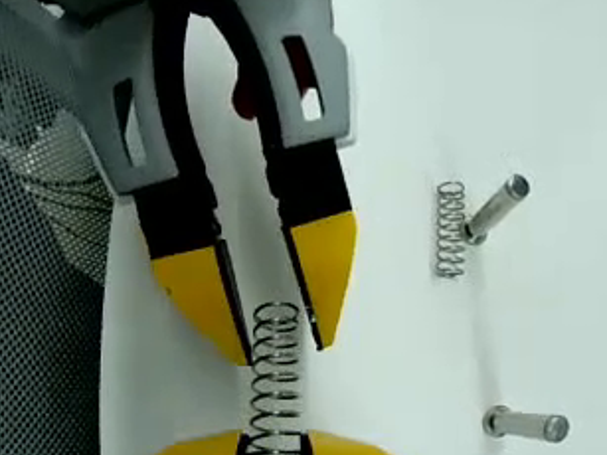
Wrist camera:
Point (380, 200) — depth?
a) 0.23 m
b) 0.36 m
a)
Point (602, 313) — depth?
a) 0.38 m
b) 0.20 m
b)
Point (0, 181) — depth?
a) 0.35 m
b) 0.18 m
b)
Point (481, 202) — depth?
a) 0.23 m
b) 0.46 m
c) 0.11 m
a)
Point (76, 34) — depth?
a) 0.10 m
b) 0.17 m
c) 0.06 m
a)
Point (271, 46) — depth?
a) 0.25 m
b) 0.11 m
b)
